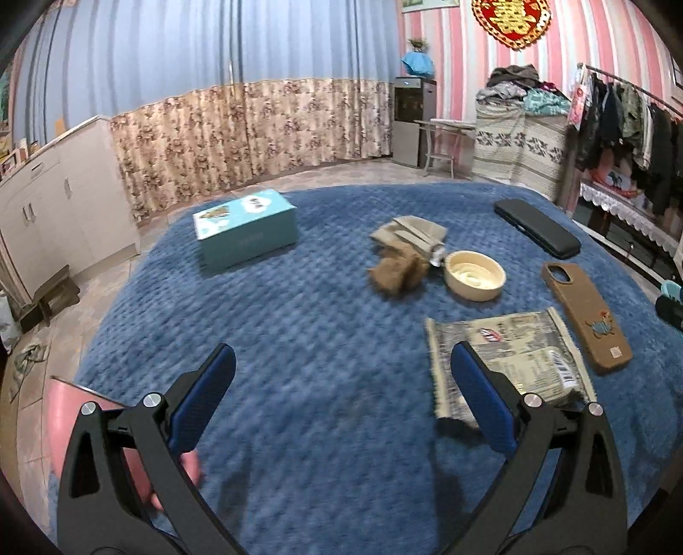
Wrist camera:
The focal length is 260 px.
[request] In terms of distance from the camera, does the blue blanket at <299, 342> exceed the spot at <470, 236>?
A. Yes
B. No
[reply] B.
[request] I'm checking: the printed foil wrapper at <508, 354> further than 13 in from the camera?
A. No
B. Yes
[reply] A.
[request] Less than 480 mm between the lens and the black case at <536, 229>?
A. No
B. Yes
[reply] B.
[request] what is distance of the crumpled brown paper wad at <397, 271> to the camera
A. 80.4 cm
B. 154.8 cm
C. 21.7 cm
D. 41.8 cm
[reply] C.
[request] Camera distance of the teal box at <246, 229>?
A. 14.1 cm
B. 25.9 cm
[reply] B.
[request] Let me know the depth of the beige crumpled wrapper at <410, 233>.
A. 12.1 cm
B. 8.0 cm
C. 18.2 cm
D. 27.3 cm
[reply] D.
